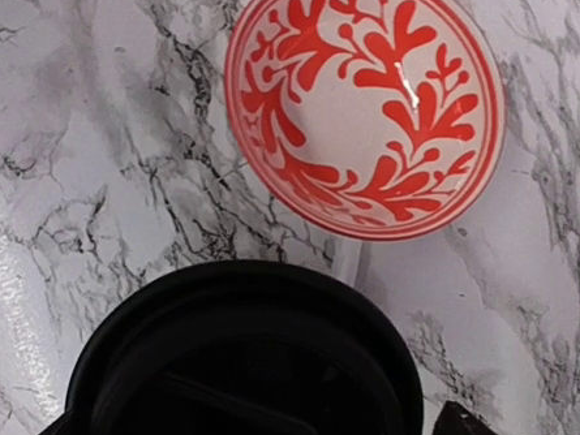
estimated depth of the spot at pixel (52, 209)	20 centimeters.
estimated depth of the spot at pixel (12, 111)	19 centimeters.
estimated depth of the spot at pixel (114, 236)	20 centimeters.
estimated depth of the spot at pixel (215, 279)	10 centimeters.
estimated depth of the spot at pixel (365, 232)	16 centimeters.
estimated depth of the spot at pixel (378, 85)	21 centimeters.
